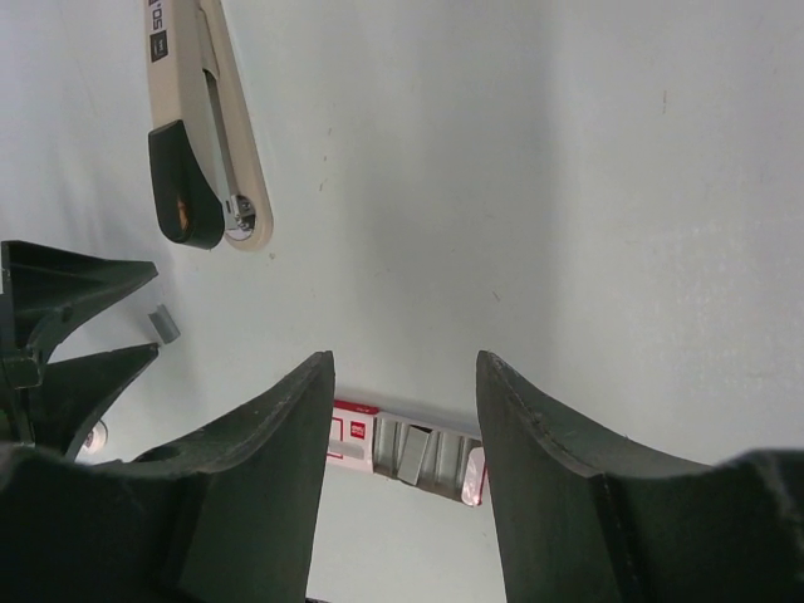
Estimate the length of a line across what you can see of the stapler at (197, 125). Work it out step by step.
Real size: about 6.0 cm
Edges: (150, 133), (248, 117)
Apparent size = sqrt((248 - 150)^2 + (133 - 117)^2) = 99 px
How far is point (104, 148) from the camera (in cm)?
35.6
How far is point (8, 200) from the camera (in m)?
0.41
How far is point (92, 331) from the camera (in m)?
0.40
